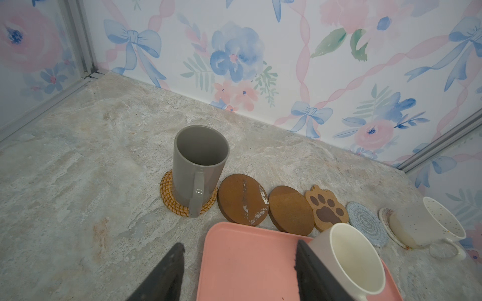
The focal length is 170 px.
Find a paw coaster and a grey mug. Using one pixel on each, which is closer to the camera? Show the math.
Paw coaster: pixel (330, 213), depth ≈ 40.2 cm
Grey mug: pixel (201, 146), depth ≈ 29.1 cm
Depths: 29.1 < 40.2
Closer: grey mug
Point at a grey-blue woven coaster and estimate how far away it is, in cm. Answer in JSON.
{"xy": [364, 220], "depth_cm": 42.6}
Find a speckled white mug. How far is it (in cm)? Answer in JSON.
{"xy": [424, 225], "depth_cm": 37.2}
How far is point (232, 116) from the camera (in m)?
0.540
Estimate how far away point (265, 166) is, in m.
0.440
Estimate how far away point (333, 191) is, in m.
0.467
